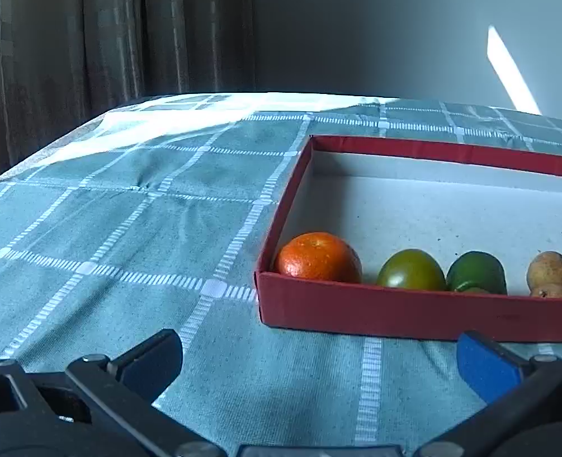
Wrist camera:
- how far is the red-walled tray at (444, 311) from the green tomato at (410, 270) in real life
[A] 1.2cm [B] 2.5cm [C] 0.2cm [D] 0.5cm
- [B] 2.5cm
- Compare the depth of the green tomato at (410, 270) and pixel (434, 240); which is closer to the camera?
[A] pixel (434, 240) [B] the green tomato at (410, 270)
- [B] the green tomato at (410, 270)
- Length of the straight line joining pixel (434, 240) and pixel (32, 295)?
[A] 12.0cm [B] 55.8cm [C] 5.6cm [D] 25.9cm
- [D] 25.9cm
- So which is further, pixel (386, 335) or pixel (32, 295)?
[A] pixel (32, 295) [B] pixel (386, 335)
- [A] pixel (32, 295)
- What depth would a depth sensor at the camera report for the red-walled tray at (444, 311)?
[A] 9.5cm [B] 17.3cm [C] 5.2cm
- [B] 17.3cm
- Estimate depth: pixel (250, 318).
[A] 11.5cm [B] 70.5cm [C] 21.0cm [D] 38.5cm
- [C] 21.0cm
- From the camera's viewpoint, is pixel (237, 72) closer in than pixel (519, 74)?
[A] No [B] Yes
- [A] No
- what's the real distance pixel (386, 335) to pixel (336, 260)
[A] 3.0cm [B] 4.3cm
- [B] 4.3cm
